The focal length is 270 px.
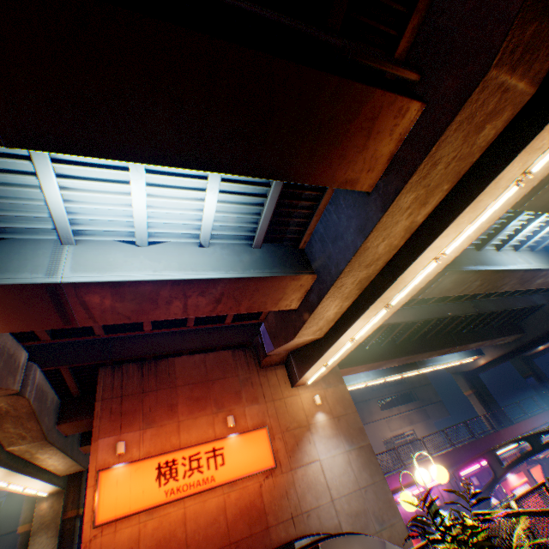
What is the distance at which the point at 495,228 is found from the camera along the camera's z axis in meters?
13.5

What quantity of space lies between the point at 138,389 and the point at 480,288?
18.2 meters

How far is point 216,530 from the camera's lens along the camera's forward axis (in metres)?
10.2

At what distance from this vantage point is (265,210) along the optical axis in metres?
8.20

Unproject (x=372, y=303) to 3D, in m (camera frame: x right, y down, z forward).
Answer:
(3.22, 0.94, 8.99)

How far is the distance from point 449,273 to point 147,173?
12.5 meters

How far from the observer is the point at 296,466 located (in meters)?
12.3

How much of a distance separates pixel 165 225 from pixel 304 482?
12.1 m

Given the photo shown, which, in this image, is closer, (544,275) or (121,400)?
(121,400)

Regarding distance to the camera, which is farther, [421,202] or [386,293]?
[386,293]

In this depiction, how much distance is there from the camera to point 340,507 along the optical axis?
11.8 m

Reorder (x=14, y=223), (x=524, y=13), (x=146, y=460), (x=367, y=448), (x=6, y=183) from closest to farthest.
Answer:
1. (x=524, y=13)
2. (x=6, y=183)
3. (x=14, y=223)
4. (x=146, y=460)
5. (x=367, y=448)

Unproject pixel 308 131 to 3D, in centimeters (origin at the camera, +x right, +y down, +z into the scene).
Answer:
(66, -278, 534)

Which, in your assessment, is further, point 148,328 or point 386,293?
point 148,328

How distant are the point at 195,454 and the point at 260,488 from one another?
3.06 metres

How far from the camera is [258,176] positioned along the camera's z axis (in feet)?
19.1

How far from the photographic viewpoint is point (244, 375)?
14250mm

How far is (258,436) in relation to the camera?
12.4 m

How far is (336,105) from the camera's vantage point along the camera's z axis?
5109 mm

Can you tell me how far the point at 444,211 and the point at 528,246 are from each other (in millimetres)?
14812

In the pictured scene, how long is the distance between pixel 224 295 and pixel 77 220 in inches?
175

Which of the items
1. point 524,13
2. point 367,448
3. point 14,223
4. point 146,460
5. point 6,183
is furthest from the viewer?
point 367,448

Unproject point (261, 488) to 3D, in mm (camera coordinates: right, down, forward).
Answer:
(-552, 8881, 11391)
